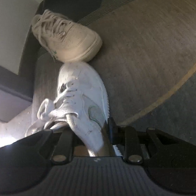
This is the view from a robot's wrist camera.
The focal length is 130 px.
Q: What's the z-distance of point (160,193) from the camera, in millimeters?
A: 34mm
Q: Is the separation between the beige laced sneaker at pixel (68,38) and the camera under 400mm?
A: Yes
Q: Depth of point (110,95) from the viewer, in millimeters?
A: 246mm
